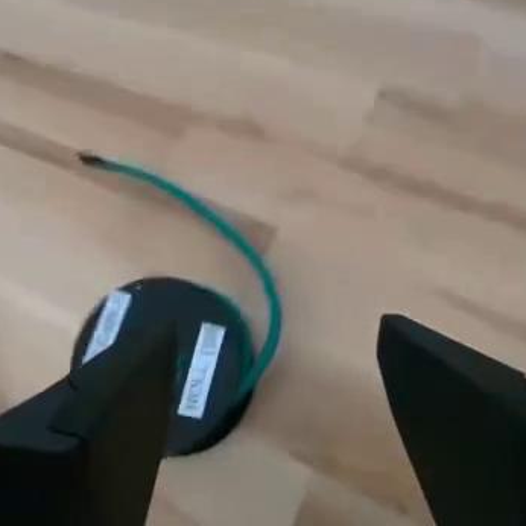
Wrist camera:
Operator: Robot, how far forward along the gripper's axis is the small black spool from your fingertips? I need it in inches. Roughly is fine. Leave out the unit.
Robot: 3
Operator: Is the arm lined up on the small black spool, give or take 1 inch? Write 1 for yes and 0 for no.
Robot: 0
